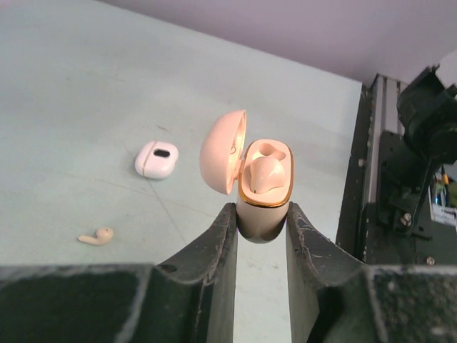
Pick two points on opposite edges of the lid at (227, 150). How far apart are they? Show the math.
Real size ~ 1.6 cm
Endpoints: (202, 145), (241, 153)
Size in pixels = sqrt((241 - 202)**2 + (153 - 145)**2) = 40 px
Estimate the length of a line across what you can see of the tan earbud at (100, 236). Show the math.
Real size ~ 2.9 cm
Endpoints: (84, 242), (113, 232)
Size in pixels = sqrt((113 - 84)**2 + (242 - 232)**2) = 31 px
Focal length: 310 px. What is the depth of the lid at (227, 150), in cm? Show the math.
Distance from the camera = focal length * real size / size in pixels = 310 * 1.6 / 40 = 12.4 cm
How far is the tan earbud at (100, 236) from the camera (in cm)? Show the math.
Distance from the camera = focal length * real size / size in pixels = 310 * 2.9 / 31 = 29.0 cm
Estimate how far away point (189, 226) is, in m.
0.335
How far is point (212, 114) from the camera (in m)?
0.476
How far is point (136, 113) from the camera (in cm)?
44.5
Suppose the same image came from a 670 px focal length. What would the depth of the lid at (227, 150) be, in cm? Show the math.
Distance from the camera = focal length * real size / size in pixels = 670 * 1.6 / 40 = 26.8 cm
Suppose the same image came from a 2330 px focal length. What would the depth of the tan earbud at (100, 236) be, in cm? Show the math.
Distance from the camera = focal length * real size / size in pixels = 2330 * 2.9 / 31 = 218.0 cm
